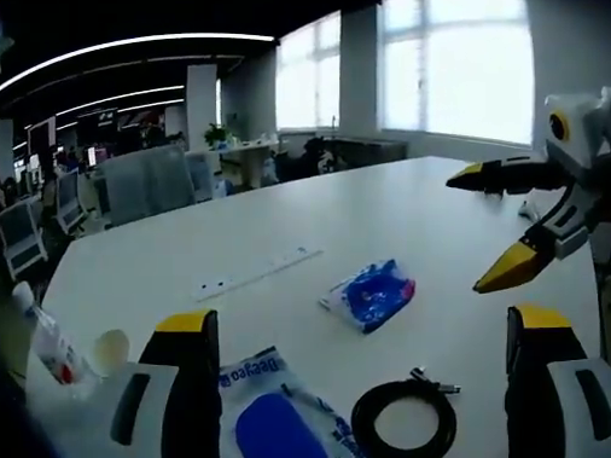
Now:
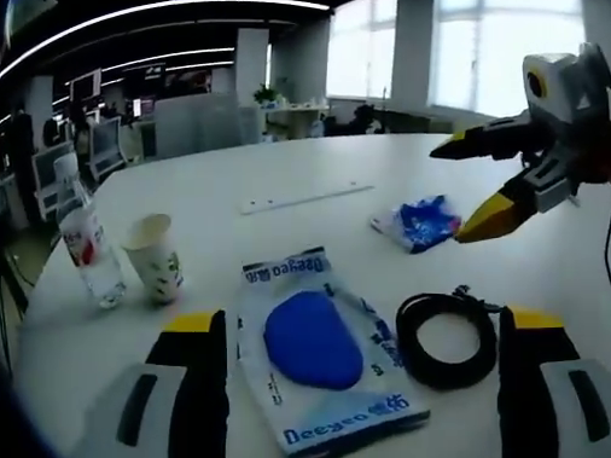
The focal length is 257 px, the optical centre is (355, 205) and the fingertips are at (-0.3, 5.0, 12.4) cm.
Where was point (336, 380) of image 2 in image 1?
out of view
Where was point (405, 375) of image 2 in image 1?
out of view
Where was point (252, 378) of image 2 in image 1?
out of view
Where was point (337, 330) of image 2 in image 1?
[299, 430]
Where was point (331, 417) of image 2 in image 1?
out of view
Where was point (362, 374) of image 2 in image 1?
out of view
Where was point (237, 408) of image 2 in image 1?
out of view
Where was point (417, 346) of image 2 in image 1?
[376, 437]
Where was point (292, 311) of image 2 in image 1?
[256, 415]
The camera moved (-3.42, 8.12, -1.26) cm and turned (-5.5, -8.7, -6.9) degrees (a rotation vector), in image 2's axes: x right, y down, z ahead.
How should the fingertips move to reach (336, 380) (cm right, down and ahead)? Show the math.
In image 1: out of view, so can't triangulate
Estimated depth ≈ 16.0 cm
Right of the camera ≈ -1.4 cm
Down from the camera ≈ 13.1 cm
From the fingertips = (right, down, depth) - fingertips = (-1.4, 13.1, 16.0) - (-0.3, 5.0, 12.4) = (-1.1, 8.1, 3.6) cm
Between the fingers? no
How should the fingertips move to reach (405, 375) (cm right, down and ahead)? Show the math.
In image 1: out of view, so can't triangulate
Estimated depth ≈ 16.6 cm
Right of the camera ≈ 3.9 cm
Down from the camera ≈ 13.3 cm
From the fingertips = (right, down, depth) - fingertips = (3.9, 13.3, 16.6) - (-0.3, 5.0, 12.4) = (4.2, 8.3, 4.2) cm
Between the fingers? no
